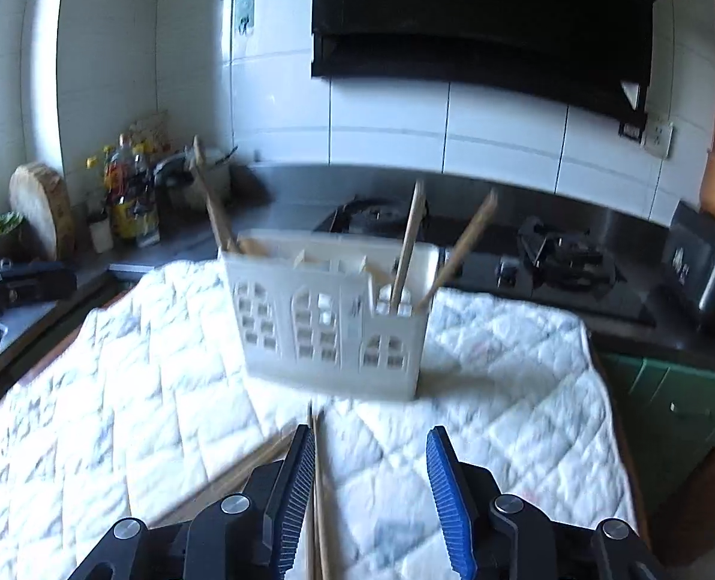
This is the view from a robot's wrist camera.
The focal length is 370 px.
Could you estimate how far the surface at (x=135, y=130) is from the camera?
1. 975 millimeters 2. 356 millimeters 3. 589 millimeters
1
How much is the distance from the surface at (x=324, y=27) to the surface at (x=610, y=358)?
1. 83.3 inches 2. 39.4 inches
2
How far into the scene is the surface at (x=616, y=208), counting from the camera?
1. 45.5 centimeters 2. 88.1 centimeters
2
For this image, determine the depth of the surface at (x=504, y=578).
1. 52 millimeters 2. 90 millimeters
1
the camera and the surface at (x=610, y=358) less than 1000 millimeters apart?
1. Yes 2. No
1
